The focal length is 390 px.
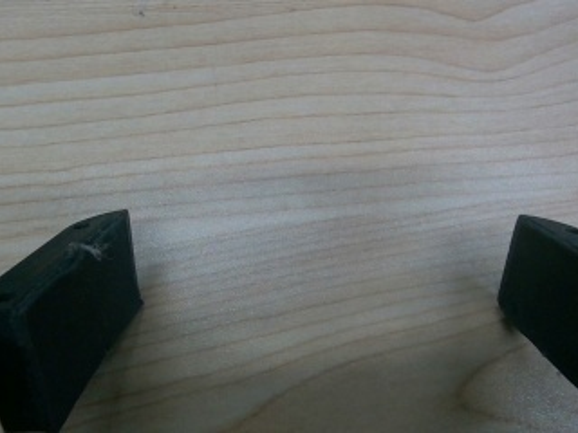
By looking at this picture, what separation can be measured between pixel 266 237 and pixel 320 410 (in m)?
0.04

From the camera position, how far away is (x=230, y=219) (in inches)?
4.18

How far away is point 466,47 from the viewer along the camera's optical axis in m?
0.14

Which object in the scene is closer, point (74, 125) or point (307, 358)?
point (307, 358)

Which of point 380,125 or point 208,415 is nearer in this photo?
point 208,415

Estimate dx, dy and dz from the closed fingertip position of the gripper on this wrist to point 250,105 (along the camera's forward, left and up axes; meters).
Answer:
(0.010, 0.020, 0.043)

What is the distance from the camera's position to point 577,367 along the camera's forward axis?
0.07 metres

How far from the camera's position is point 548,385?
9.0cm

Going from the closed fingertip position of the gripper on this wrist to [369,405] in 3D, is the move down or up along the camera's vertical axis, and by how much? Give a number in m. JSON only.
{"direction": "down", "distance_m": 0.034}

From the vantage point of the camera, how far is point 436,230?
0.347 ft

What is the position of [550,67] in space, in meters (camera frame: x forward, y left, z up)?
(0.132, -0.088, 0.050)

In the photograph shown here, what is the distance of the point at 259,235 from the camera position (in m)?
0.10

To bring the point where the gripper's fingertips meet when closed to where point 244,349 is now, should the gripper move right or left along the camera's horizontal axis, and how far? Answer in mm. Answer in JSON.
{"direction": "left", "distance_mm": 18}

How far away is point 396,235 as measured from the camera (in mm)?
105

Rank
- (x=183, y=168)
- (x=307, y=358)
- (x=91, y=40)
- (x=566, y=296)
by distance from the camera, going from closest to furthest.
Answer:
1. (x=566, y=296)
2. (x=307, y=358)
3. (x=183, y=168)
4. (x=91, y=40)

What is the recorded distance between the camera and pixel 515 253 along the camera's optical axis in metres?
0.08

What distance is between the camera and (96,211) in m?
0.11

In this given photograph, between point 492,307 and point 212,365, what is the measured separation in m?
0.07

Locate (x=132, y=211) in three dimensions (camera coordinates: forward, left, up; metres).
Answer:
(0.107, 0.043, 0.001)

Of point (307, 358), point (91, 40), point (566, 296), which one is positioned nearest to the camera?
point (566, 296)

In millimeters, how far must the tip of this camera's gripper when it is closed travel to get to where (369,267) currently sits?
19

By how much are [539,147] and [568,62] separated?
0.04 meters

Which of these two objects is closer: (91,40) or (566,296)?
(566,296)

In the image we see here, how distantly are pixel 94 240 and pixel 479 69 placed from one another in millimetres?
128

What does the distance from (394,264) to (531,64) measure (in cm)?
9.0

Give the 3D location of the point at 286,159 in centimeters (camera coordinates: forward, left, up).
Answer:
(11.5, 0.1, 1.7)

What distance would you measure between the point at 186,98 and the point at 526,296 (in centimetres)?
10.6
